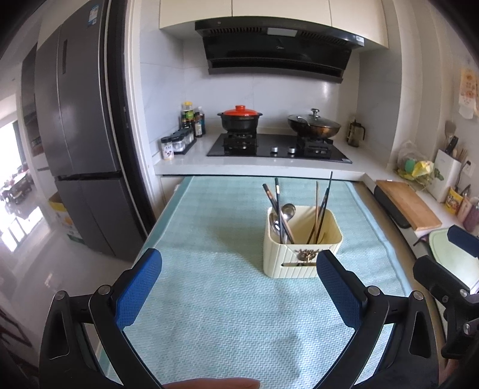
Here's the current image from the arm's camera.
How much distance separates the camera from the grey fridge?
82.1cm
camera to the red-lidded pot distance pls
91.7cm
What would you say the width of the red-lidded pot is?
20.0cm
